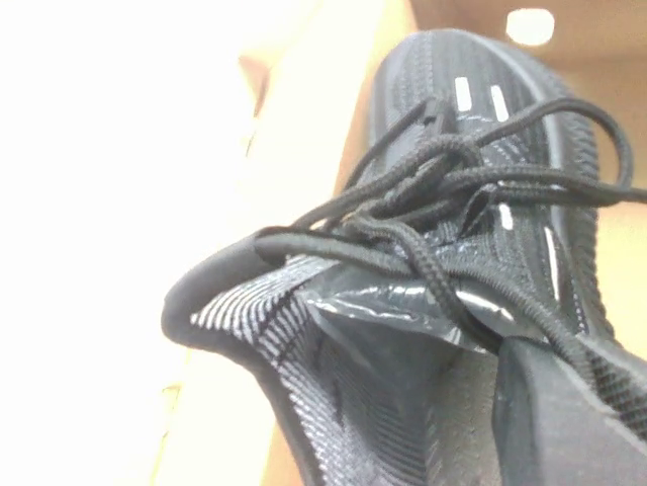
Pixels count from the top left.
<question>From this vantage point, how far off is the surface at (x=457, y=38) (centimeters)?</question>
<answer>Around 23.3 cm.</answer>
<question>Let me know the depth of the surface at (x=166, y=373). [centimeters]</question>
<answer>Around 45.7 cm.</answer>
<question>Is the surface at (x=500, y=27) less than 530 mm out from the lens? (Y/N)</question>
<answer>Y.</answer>
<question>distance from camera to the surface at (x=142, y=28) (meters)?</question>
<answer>Around 0.433 m.</answer>
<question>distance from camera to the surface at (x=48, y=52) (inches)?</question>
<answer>Around 15.1 in.</answer>
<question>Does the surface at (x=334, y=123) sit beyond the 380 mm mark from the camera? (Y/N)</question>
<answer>N.</answer>
